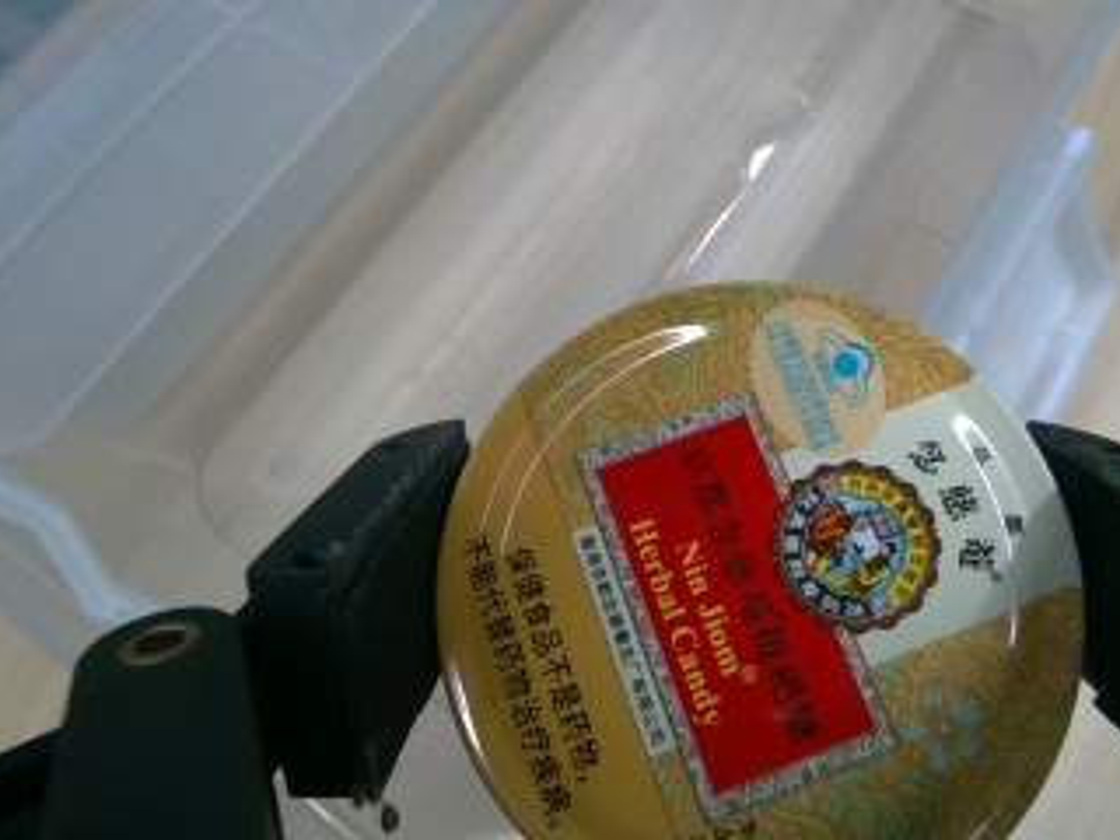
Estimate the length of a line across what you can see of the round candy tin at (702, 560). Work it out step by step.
Real span ≈ 6.5 cm
Edge pixels: (442, 560), (1076, 560)
Span in the image = 1076 - 442 = 634 px
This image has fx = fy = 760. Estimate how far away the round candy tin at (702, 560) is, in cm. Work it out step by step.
Distance = focal length · real span / span in the image = 760 · 6.5 / 634 = 7.8 cm
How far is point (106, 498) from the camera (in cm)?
24.9
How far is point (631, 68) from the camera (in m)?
0.290
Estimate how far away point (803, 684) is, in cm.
7.3
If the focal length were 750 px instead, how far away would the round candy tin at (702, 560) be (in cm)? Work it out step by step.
Distance = focal length · real span / span in the image = 750 · 6.5 / 634 = 7.7 cm
